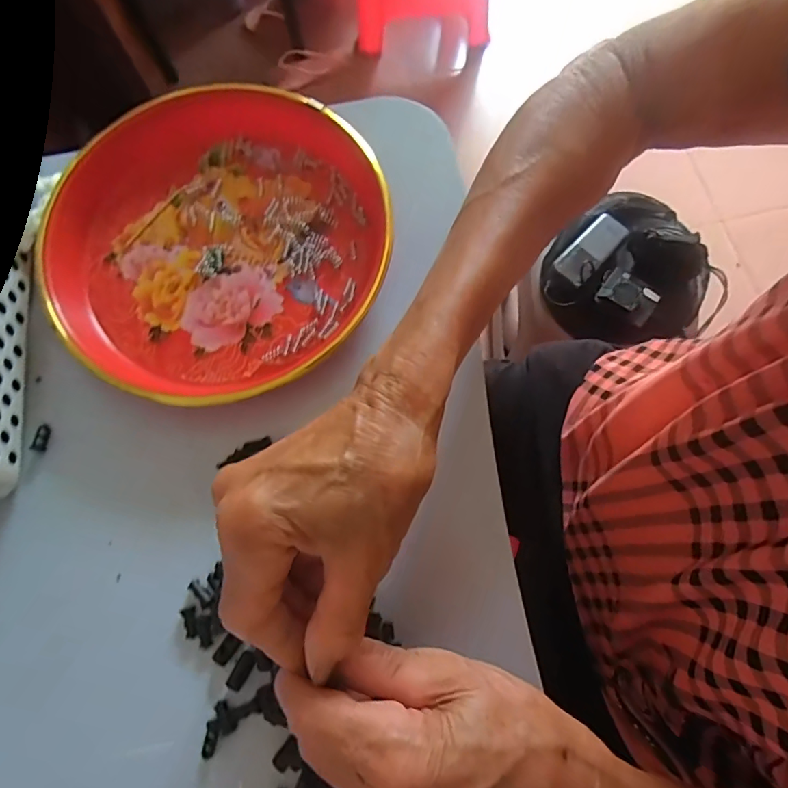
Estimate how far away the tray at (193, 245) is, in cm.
31.4
